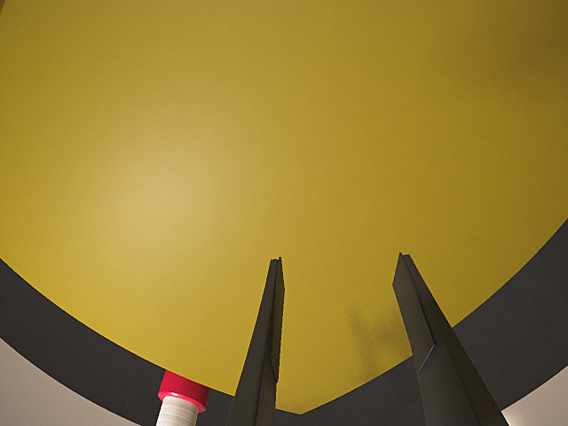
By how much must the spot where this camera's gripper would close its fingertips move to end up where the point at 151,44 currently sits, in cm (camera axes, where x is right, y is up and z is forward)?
(-11.4, 13.6, 6.3)

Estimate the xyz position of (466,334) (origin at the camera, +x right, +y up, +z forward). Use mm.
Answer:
(1061, -721, 1305)

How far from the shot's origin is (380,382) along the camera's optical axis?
1.577 m

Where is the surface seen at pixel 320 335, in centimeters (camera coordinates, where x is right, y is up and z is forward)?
(4.0, -13.6, 29.2)

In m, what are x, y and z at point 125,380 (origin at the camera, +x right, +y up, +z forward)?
(-1.417, -1.451, 1.903)

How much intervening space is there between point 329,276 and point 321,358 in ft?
0.470

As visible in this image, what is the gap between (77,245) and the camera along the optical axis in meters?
0.254

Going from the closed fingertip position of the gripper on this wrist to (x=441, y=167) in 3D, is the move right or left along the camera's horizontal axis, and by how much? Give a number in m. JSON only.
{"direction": "right", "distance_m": 0.100}

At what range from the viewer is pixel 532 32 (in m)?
0.122

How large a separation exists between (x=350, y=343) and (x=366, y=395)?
6.212 feet

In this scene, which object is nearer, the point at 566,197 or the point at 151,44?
the point at 151,44

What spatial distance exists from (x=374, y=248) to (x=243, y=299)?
0.445ft

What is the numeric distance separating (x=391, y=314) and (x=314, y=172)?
181mm

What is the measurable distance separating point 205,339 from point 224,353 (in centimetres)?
3.5

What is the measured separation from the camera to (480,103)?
160mm

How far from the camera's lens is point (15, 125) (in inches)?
7.35

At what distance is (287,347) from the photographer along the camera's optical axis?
12.13 inches

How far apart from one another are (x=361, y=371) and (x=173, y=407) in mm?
314

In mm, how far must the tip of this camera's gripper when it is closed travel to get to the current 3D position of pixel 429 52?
159

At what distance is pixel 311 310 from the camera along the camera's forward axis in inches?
10.68

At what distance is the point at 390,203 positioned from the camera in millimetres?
207

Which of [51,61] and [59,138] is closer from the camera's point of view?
[51,61]

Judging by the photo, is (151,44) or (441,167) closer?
(151,44)

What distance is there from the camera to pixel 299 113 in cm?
17.8
